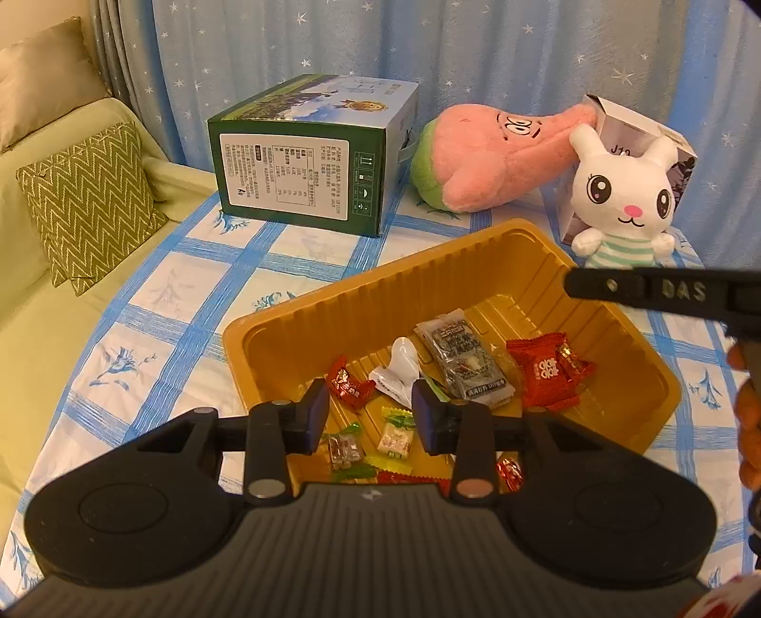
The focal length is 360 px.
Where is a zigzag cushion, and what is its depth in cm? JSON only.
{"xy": [91, 200], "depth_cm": 71.3}
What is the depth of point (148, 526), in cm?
4.3
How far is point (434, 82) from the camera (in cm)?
56.2
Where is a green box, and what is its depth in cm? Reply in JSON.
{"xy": [305, 157], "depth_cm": 33.8}
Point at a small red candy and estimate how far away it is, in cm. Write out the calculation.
Position in the image: (347, 388)
Edge pixels: (330, 369), (368, 401)
Span in the image = sqrt((368 - 330)^2 + (401 - 369)^2) = 50 px
True span ≈ 3.8 cm
Distance from the camera = focal length * true span / span in the image = 360 * 3.8 / 50 = 27.4 cm
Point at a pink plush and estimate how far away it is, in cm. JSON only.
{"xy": [485, 152], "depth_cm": 35.6}
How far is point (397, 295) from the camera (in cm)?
26.3
